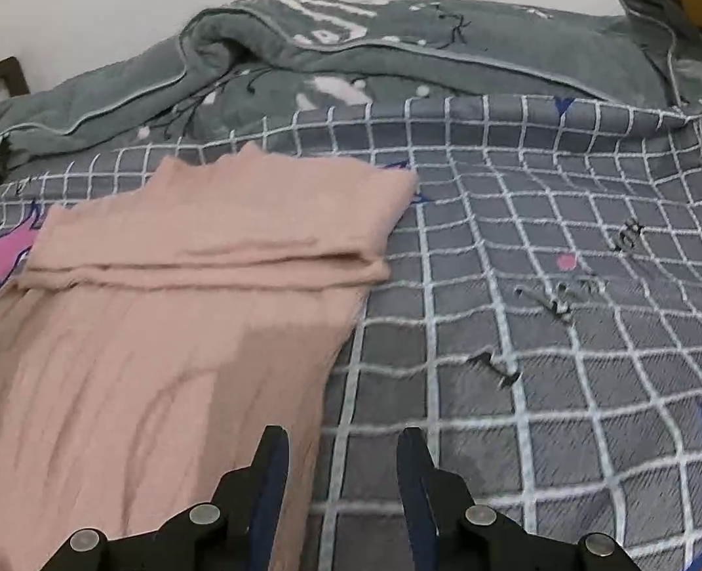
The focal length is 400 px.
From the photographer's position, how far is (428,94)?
427 millimetres

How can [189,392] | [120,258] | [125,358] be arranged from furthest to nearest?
[120,258] > [125,358] > [189,392]

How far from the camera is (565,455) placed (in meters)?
0.151

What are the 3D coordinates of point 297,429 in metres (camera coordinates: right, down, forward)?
(-0.024, 0.065, 0.175)

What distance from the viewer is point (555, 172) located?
15.41 inches

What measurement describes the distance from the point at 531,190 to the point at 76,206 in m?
0.510

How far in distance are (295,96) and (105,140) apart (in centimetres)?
29.0

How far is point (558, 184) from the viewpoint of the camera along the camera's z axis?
14.26 inches

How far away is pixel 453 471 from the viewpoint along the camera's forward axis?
156 millimetres

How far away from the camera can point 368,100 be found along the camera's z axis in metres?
0.437

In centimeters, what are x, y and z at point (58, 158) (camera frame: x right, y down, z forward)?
(-44.2, -21.1, 47.8)

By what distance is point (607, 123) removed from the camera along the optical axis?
357 millimetres

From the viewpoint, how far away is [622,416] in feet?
0.529

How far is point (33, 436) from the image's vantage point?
17.7 cm

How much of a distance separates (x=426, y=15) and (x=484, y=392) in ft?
1.806

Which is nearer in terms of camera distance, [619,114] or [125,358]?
[125,358]

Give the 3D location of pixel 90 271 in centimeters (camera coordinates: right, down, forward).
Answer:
(-22.2, -1.9, 29.6)

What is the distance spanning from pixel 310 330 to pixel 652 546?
213 mm

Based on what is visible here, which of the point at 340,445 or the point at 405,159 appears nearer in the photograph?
the point at 340,445

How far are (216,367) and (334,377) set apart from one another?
66 mm

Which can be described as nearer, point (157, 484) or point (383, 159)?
point (157, 484)

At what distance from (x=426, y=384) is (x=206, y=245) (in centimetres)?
19.5

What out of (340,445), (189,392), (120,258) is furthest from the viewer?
(120,258)
